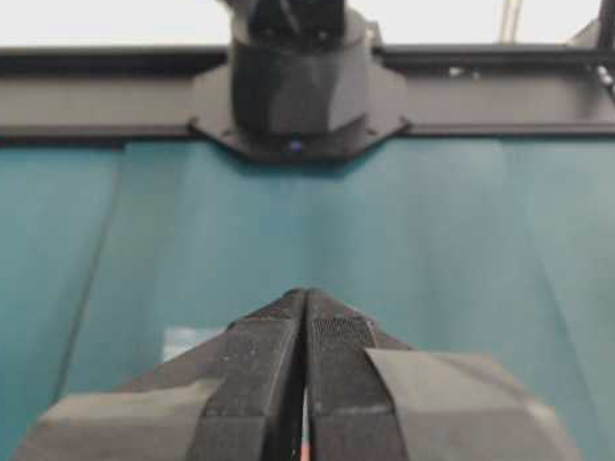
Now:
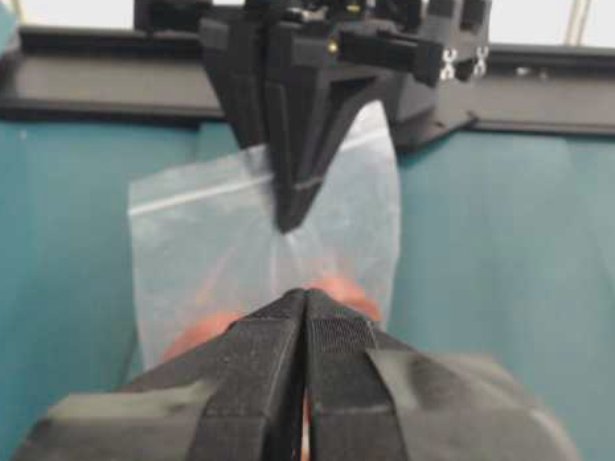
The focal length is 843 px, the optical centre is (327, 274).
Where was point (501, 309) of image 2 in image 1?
[442, 323]
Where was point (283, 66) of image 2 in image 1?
moved
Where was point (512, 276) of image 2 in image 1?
[452, 287]
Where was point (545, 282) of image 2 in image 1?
[485, 291]
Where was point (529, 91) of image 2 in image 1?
[463, 93]
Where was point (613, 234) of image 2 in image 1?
[551, 237]
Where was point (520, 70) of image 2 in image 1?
[452, 71]
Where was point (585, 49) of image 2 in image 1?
[516, 46]
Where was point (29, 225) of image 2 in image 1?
out of view
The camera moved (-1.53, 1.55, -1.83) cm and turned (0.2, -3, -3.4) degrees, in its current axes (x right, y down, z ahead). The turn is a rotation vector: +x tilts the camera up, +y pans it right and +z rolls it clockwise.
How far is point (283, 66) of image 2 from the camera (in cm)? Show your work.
In image 1: it moved, so can't triangulate
Estimated depth ≈ 37.5 cm
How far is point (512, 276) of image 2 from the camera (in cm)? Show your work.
In image 1: (452, 287)
Lens distortion: small
Without the rotation = (452, 287) rotated by (-0.2, 3, 3.4) degrees = (496, 299)
Shift in y = 299 - 276 = 23 px
Pixels from centre = 299 - 274 = 25 px
Depth = (focal length * move down - pixels from centre * move ahead) / shift = (843 * 1.55 - 25 * (-1.83)) / 23 = (1306.65 - (-45.75)) / 23 = 1352.4 / 23 = 58.8 cm
